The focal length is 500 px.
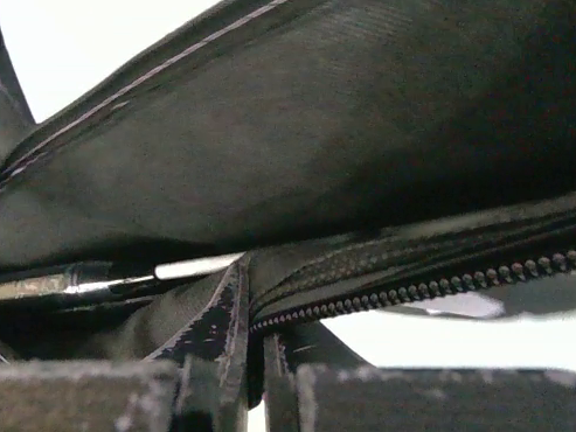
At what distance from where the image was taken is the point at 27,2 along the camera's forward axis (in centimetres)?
48.3

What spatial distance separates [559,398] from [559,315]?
0.786 feet

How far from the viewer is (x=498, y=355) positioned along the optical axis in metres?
0.25

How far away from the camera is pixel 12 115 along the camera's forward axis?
0.25 m

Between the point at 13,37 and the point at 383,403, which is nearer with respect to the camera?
the point at 383,403

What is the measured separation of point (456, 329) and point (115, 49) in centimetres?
34.1

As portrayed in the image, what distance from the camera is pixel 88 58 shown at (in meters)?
0.43

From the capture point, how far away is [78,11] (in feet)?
1.46

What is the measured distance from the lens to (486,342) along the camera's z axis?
25.3 centimetres

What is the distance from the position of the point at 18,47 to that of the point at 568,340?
512 mm

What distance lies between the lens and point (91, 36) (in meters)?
0.43

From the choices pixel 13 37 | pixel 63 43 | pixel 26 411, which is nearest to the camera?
pixel 26 411

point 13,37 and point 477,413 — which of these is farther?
point 13,37

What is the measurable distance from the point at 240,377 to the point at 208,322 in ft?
0.09

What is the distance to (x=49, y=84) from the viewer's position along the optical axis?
443 millimetres

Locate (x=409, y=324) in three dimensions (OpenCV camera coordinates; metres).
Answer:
(0.064, 0.057, 0.270)

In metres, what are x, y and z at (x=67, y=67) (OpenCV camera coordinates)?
(-0.198, -0.134, 0.437)

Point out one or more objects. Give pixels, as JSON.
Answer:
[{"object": "zipper", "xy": [505, 273]}, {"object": "silver shaft", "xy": [196, 269]}]
